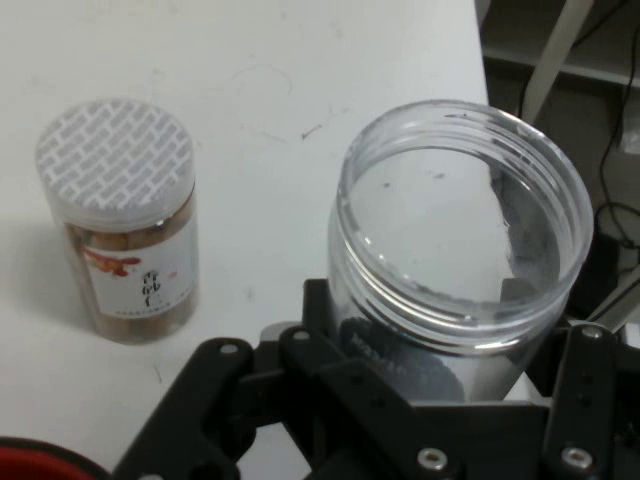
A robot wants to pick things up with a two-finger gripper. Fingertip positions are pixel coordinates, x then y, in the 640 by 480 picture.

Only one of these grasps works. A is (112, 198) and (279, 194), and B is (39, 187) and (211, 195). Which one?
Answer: B

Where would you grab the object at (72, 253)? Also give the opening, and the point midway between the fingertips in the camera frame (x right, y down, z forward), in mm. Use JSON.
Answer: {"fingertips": [[24, 212], [218, 181]], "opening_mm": 86, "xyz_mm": [-90, -20, 281]}

